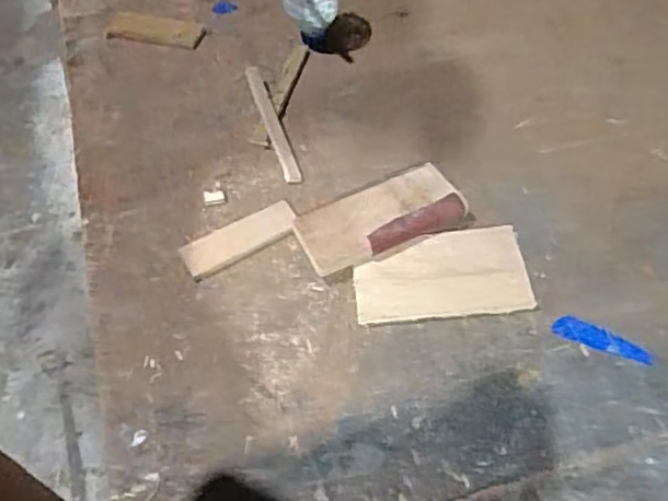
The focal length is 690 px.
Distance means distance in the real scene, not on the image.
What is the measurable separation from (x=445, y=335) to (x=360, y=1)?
446 mm

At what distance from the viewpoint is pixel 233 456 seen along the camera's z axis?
1.779ft

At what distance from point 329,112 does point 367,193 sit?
130 millimetres

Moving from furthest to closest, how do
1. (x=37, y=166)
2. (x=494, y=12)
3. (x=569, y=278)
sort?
(x=37, y=166)
(x=494, y=12)
(x=569, y=278)

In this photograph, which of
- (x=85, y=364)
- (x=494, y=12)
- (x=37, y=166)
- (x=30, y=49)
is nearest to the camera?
(x=494, y=12)

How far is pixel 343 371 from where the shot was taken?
575 millimetres

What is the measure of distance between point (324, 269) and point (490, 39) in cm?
35.7

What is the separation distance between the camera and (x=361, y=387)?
22.30 inches

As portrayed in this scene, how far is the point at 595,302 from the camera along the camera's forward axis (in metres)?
0.59

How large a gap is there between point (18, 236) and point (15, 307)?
0.650 ft

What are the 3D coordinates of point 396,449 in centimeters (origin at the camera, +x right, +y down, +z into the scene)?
(4.9, 15.5, 53.6)

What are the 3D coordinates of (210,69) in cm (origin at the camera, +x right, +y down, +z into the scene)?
(-14.1, -20.7, 78.3)

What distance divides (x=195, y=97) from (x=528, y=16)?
390 mm

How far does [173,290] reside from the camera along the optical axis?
623mm

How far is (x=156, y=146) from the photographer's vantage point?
71.4 cm

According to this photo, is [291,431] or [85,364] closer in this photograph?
[291,431]

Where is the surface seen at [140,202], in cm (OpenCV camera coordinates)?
(-19.3, -4.7, 68.4)

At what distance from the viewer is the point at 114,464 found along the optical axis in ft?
1.79

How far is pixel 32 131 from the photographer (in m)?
1.79

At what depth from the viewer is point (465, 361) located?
1.875 ft

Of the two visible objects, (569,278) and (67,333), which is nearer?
(569,278)

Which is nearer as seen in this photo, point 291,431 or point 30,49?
point 291,431

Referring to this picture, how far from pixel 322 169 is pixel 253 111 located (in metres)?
0.11
